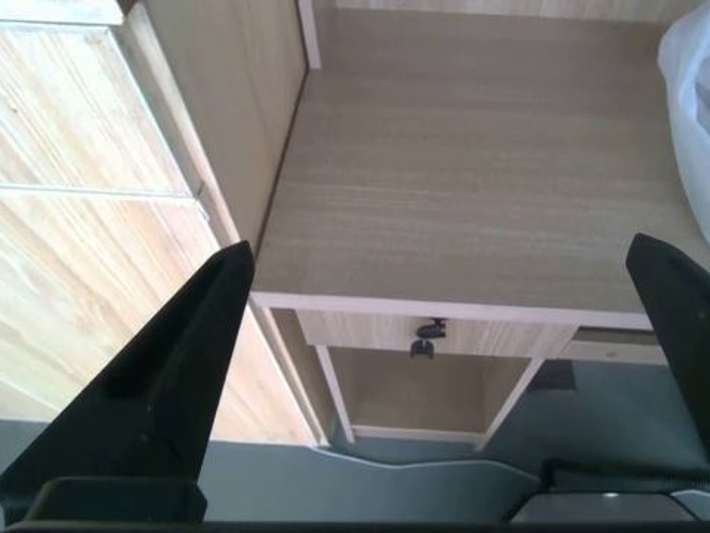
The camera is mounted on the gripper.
Measured from the camera, the point at (559, 151) is 51.9cm away.
The camera sees the point at (101, 311) at a depth of 52.7cm.
Between the point at (539, 151) and the point at (485, 446), the lens is nearest to the point at (539, 151).
Of the point at (543, 71) and the point at (339, 438), the lower depth value goes to the point at (543, 71).
Measured from the camera, the point at (308, 222) is 47.7cm away.
Taking depth into account, the point at (485, 446) and the point at (543, 71) are 73.8cm apart.
The segment joining the point at (308, 222) and the point at (339, 438) has a length of 68.2cm.
